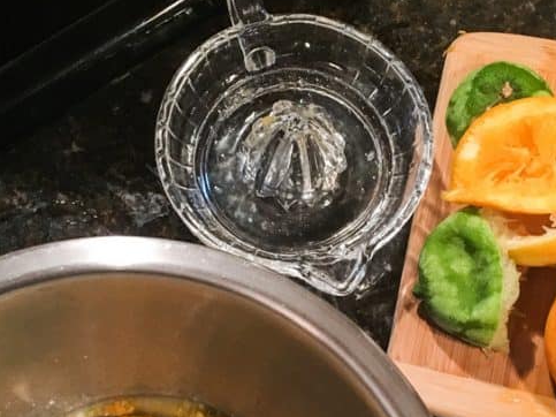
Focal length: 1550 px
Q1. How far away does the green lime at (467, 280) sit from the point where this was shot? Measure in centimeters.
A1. I'd estimate 69.9 cm.

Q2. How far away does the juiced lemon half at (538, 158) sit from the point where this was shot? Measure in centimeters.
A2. I'd estimate 69.4 cm.

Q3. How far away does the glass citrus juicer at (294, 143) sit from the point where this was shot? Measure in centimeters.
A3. I'd estimate 75.3 cm.

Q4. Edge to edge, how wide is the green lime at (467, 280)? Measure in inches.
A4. Probably around 1.8 in.

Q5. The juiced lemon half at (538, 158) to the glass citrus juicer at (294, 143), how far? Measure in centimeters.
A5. I get 12.4 cm.

